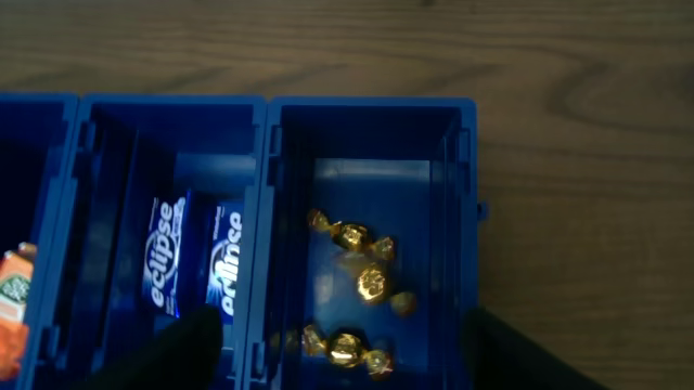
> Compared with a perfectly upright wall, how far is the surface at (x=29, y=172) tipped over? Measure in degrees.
4 deg
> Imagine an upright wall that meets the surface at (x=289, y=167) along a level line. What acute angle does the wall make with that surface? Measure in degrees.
4 deg
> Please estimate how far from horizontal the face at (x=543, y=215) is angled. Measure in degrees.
0 deg
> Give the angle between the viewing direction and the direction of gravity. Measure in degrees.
11 deg
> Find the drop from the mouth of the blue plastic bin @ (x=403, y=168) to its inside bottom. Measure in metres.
0.079 m
